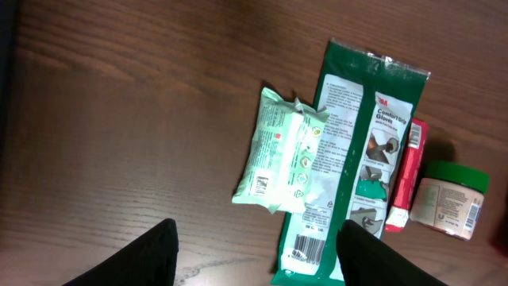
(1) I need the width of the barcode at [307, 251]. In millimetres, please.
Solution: approx. 36 millimetres
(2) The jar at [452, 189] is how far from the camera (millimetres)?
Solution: approx. 302 millimetres
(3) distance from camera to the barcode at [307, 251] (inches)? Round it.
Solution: approx. 12 inches
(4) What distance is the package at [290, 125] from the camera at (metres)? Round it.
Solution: approx. 0.28 metres
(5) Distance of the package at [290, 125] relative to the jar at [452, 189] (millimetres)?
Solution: approx. 211 millimetres
